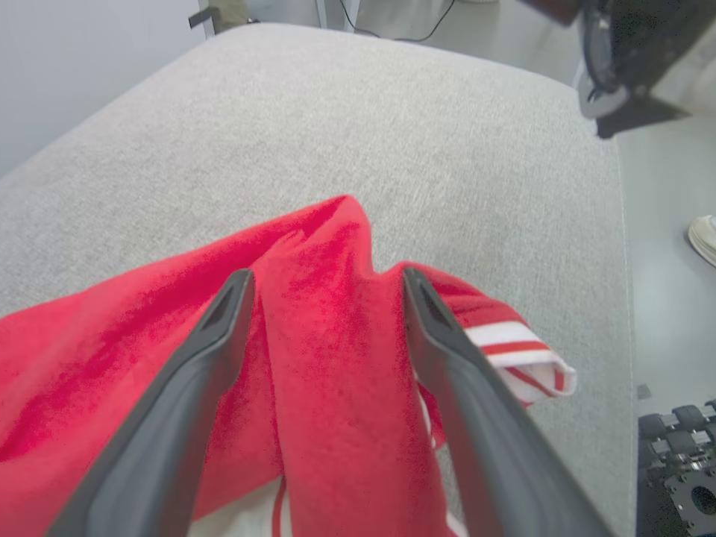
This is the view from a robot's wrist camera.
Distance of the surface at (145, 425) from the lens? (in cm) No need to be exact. 6 centimetres
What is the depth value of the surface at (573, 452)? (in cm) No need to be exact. 19 centimetres
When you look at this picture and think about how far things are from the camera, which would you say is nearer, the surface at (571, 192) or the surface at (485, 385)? The surface at (485, 385)
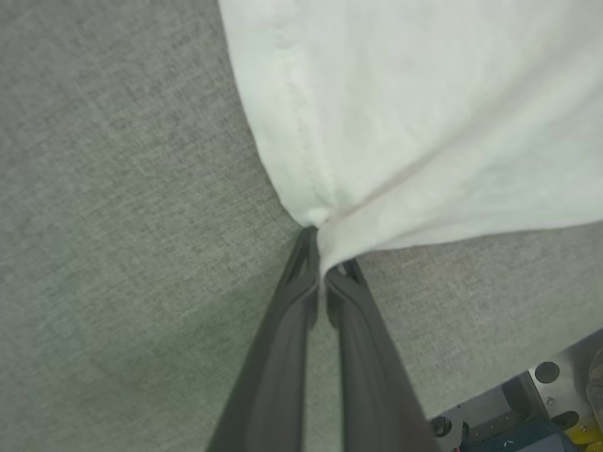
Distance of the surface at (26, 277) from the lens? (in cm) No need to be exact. 9 centimetres
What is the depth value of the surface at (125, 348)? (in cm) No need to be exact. 10 centimetres
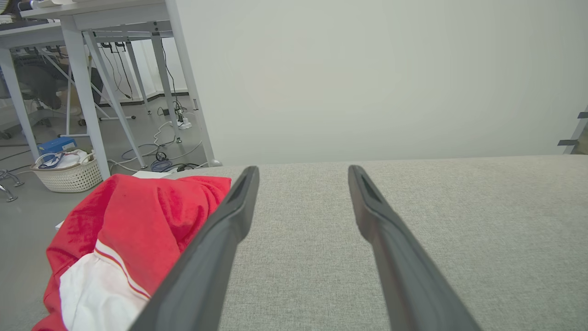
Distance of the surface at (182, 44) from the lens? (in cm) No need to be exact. 60 centimetres
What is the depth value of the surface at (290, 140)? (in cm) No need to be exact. 72 centimetres
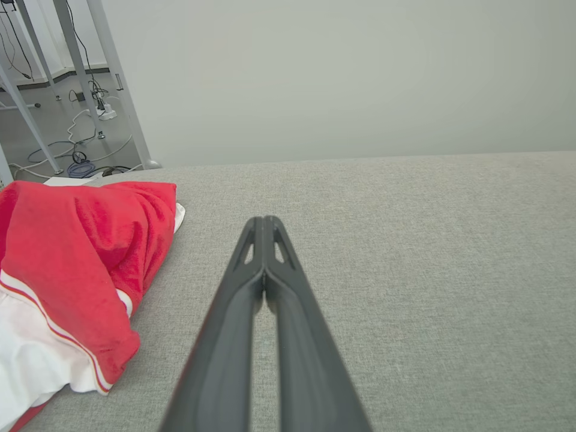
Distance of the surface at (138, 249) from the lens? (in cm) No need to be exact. 25 centimetres
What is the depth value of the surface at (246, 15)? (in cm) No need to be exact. 52 centimetres
